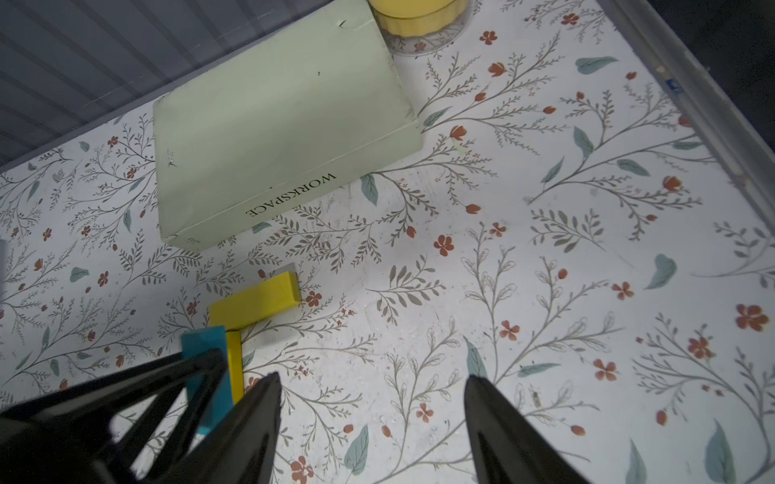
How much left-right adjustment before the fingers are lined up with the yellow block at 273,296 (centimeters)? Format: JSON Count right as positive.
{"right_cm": -9.6}
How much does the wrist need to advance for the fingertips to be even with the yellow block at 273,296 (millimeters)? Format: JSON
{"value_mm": 138}
